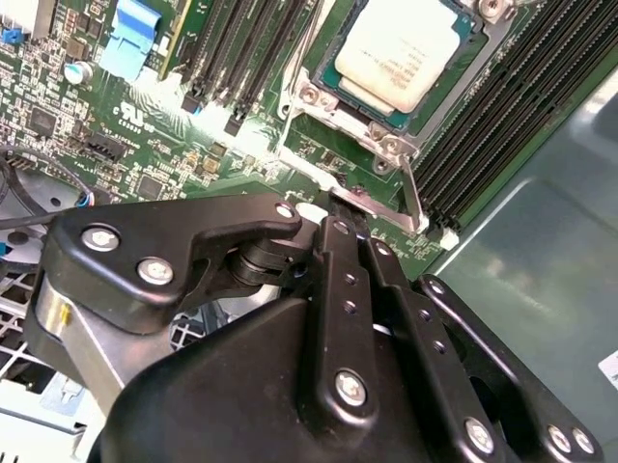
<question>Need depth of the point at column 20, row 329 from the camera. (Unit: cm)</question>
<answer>~19.8 centimetres</answer>
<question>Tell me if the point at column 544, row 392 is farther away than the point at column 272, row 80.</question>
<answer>No</answer>
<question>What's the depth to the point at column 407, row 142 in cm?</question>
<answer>~18.8 centimetres</answer>
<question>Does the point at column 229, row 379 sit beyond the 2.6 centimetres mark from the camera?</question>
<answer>Yes</answer>
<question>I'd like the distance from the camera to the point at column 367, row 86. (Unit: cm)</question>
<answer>~17.0 centimetres</answer>
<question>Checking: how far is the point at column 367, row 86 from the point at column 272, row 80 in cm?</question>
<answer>~4.3 centimetres</answer>
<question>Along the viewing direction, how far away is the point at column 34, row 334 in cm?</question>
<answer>~7.7 centimetres</answer>
